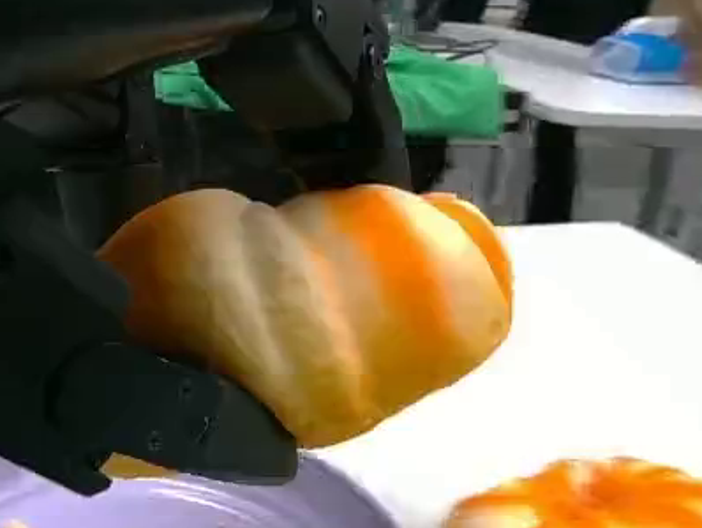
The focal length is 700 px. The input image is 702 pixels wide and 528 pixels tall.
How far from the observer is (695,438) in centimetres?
35.3

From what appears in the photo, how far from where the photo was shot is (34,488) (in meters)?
0.25

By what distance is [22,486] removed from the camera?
250mm

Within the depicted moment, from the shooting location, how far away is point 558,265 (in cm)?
53.7

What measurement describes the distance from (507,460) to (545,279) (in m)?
0.21

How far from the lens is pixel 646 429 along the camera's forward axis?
1.166 ft

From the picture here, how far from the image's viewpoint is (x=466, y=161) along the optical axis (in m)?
0.75

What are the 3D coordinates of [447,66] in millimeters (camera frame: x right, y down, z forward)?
(101, -210, 733)

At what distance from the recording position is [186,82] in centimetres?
63.2

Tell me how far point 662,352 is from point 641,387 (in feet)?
0.16

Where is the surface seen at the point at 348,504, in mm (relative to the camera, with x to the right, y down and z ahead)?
(-1, 83, 250)

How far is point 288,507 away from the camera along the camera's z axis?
262 mm

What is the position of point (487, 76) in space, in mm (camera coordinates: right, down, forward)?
(141, -196, 727)

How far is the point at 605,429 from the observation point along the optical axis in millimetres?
351
